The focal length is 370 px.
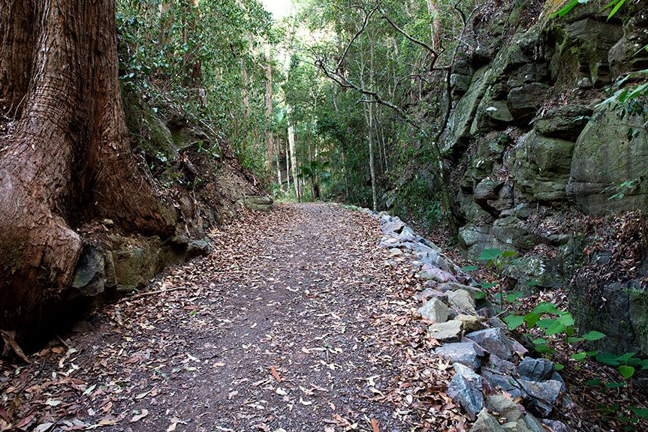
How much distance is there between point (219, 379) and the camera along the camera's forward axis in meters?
3.09

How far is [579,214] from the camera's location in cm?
660

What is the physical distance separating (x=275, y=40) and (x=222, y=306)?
10.8m

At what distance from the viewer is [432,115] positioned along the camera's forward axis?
1280 cm

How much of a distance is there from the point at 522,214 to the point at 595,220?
5.64 feet

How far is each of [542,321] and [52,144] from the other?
5411mm

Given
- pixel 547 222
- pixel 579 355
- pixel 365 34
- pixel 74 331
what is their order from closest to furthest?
pixel 74 331 < pixel 579 355 < pixel 547 222 < pixel 365 34

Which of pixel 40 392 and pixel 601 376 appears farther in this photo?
pixel 601 376

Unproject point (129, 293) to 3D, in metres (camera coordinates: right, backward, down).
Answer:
(-2.16, -4.08, 0.86)

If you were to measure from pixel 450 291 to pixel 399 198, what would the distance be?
9.91 meters

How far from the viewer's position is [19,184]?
126 inches

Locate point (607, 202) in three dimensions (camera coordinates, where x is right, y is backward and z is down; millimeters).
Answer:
(4548, -6019, -216)

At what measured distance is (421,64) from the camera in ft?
47.9

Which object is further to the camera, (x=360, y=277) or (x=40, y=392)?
(x=360, y=277)

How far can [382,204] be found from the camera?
16913mm

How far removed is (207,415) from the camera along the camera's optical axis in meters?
2.68

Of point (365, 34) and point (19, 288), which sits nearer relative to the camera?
point (19, 288)

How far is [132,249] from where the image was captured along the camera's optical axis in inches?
169

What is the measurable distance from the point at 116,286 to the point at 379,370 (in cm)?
284

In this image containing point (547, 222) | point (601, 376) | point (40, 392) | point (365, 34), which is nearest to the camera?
point (40, 392)

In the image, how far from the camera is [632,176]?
554 centimetres

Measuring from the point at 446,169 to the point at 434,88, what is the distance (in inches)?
163

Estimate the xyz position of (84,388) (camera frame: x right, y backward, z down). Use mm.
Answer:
(-1838, -2829, 1325)
